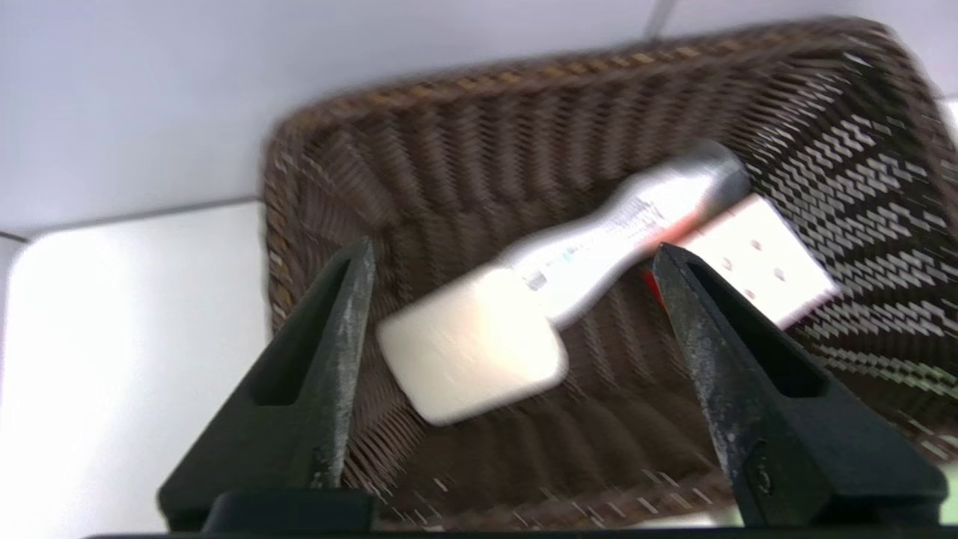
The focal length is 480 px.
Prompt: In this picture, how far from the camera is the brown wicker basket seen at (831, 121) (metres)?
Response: roughly 0.246 metres

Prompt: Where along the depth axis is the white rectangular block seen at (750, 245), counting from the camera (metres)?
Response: roughly 0.236 metres

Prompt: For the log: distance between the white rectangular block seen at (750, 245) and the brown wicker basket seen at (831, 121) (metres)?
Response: roughly 0.081 metres

